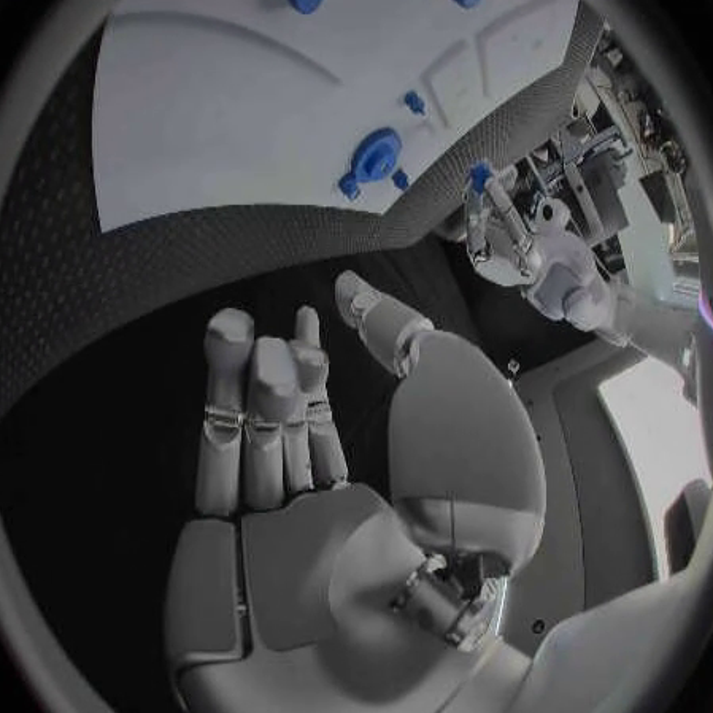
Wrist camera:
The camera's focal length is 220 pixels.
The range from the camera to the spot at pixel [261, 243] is 22.3cm.
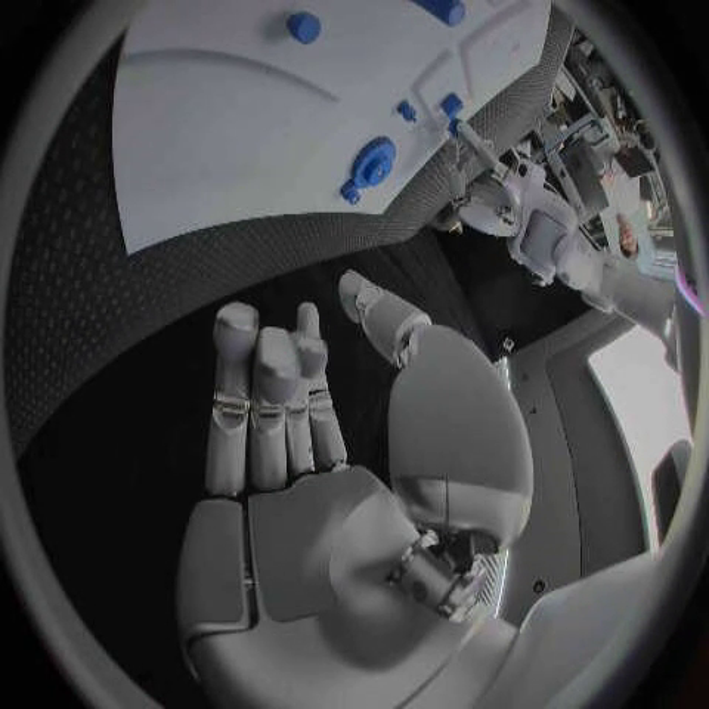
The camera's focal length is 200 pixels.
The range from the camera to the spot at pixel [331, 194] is 21.3cm.
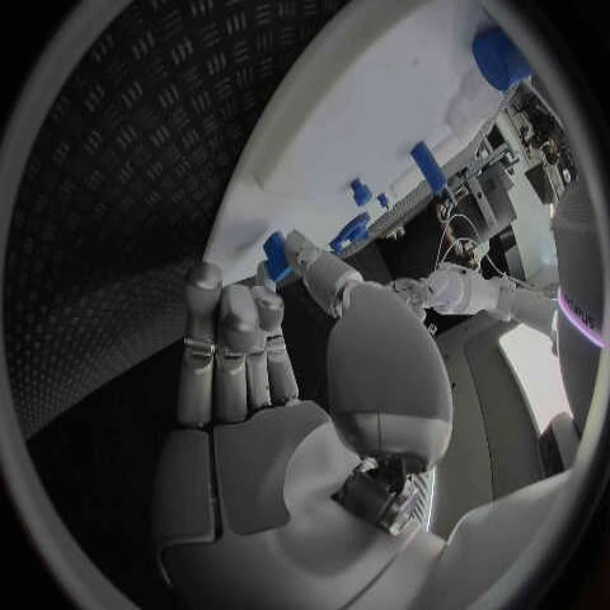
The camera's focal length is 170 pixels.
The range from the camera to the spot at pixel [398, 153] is 10.1cm.
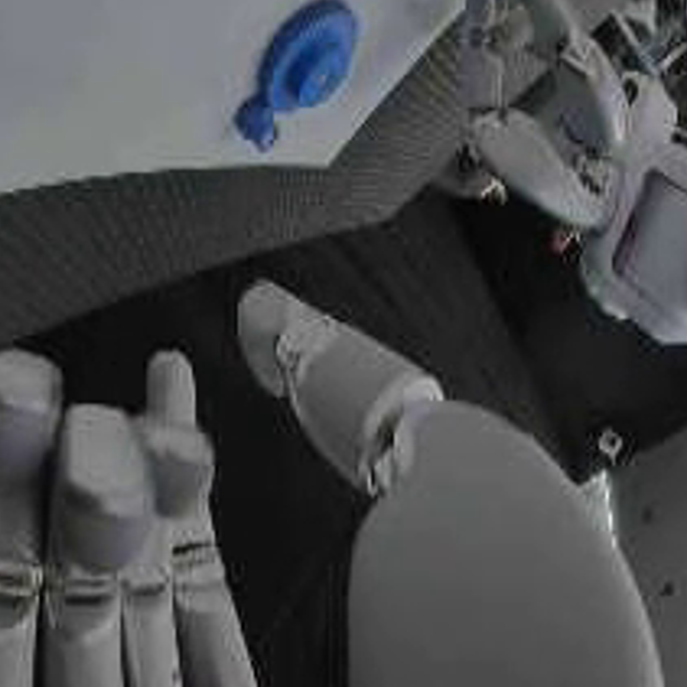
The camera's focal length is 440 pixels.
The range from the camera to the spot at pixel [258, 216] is 39.5cm.
